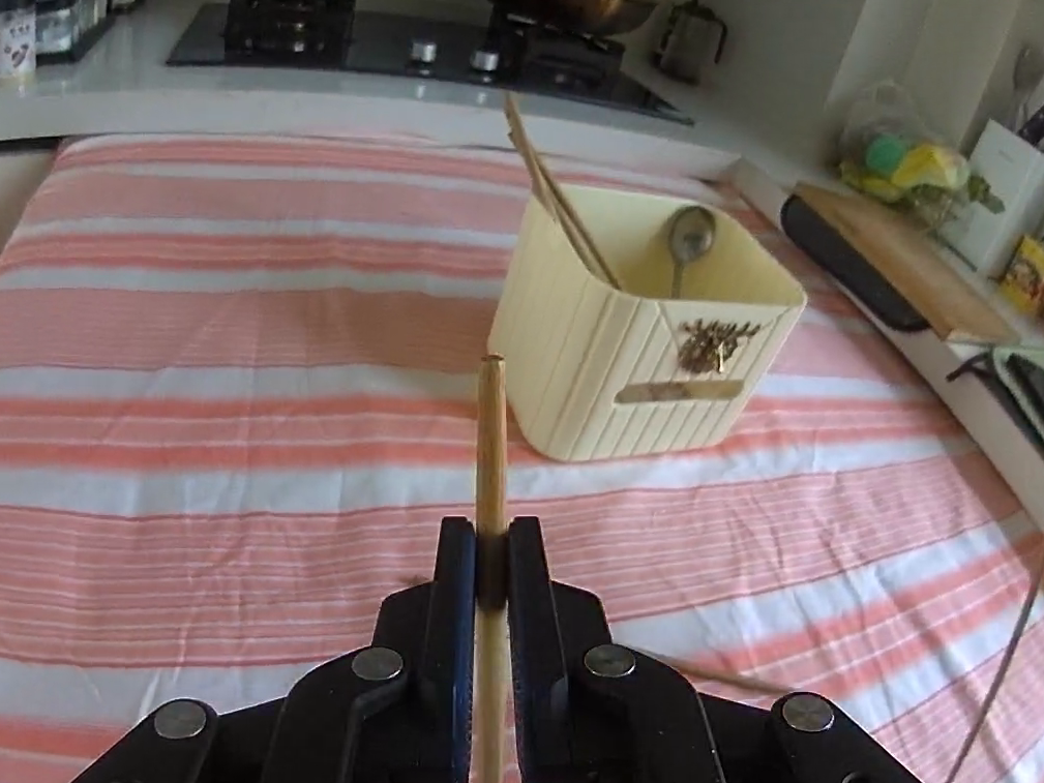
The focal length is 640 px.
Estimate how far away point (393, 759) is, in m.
0.06
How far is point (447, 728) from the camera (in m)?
0.07
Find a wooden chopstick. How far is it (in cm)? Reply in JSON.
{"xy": [498, 411], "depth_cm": 14.3}
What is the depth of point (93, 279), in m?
0.41
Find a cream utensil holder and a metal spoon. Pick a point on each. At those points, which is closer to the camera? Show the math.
Cream utensil holder: at (613, 373), depth ≈ 34.7 cm
Metal spoon: at (693, 229), depth ≈ 44.5 cm
Comparison: 34.7 < 44.5
Closer to the camera: cream utensil holder
